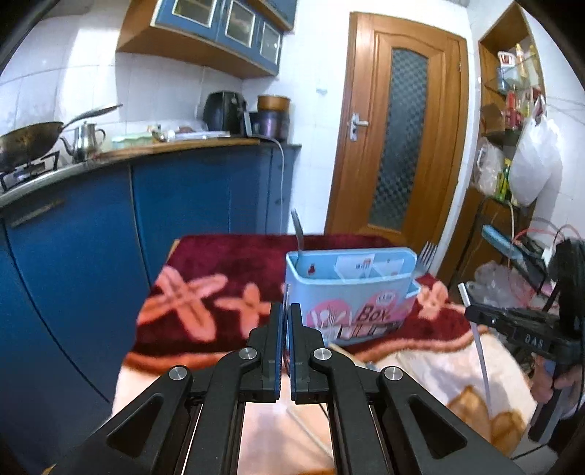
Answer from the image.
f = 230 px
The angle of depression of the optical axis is 25°.
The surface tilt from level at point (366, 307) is 88°.
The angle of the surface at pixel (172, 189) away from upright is 1°.
